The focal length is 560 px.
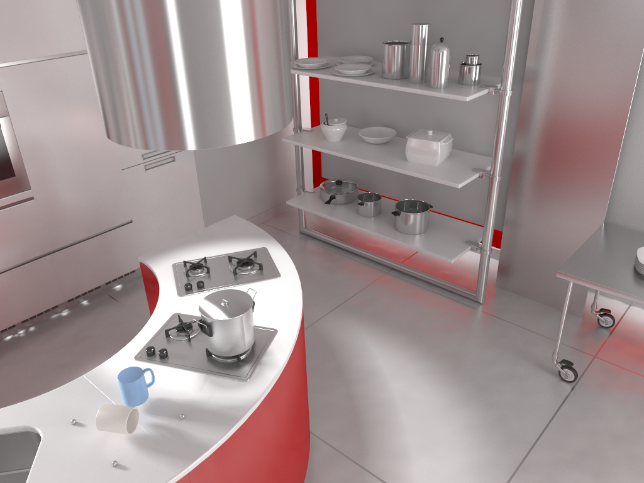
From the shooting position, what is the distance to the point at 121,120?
1.69 meters

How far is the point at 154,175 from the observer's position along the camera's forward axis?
4025 mm

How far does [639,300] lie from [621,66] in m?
1.23

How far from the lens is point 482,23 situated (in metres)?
3.40

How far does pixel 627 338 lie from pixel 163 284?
2.77 meters

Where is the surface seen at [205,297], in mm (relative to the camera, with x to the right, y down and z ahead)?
(-415, 201, 1994)

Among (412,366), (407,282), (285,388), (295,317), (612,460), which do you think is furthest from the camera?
(407,282)

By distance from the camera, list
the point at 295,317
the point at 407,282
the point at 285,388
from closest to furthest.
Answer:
the point at 285,388, the point at 295,317, the point at 407,282

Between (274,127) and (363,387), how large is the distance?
5.93ft

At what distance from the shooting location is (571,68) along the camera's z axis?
122 inches

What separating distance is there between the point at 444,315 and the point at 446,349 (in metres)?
0.36

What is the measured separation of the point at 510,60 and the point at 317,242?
216cm

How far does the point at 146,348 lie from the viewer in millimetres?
2033

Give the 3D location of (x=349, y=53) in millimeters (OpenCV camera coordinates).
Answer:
(204, -1398, 4153)

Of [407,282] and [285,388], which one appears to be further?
[407,282]

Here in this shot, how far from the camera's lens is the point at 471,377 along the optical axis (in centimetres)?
316

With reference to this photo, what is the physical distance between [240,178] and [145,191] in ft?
2.94

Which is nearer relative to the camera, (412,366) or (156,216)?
(412,366)

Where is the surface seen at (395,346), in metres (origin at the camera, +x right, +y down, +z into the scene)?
(0.45, 0.64, 3.41)

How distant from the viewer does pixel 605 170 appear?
3166 millimetres

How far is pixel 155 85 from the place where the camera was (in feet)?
5.21

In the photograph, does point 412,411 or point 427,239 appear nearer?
point 412,411

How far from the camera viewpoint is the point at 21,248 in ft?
11.4
